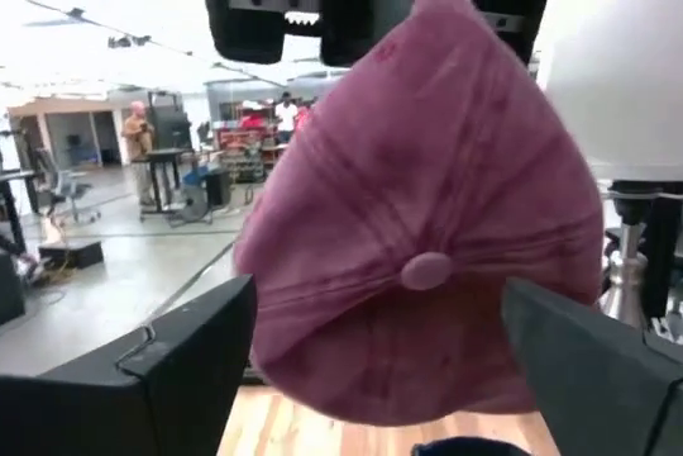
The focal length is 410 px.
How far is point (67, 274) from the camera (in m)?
3.648
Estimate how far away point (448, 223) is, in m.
0.114
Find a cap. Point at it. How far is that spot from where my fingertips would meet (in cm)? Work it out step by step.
Where the fingertips would meet: pixel (384, 303), depth ≈ 11.0 cm
Cap: pixel (429, 200), depth ≈ 11.3 cm
Ahead = object depth - fingertip depth = 11.3 - 11.0 = 0.3 cm
Right of the fingertips ≈ 1.3 cm
Down from the fingertips ≈ -2.8 cm
Distance = sqrt(ahead^2 + right^2 + down^2) = sqrt(0.3^2 + 1.3^2 + (-2.8)^2) = 3.1 cm
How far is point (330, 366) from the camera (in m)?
0.127
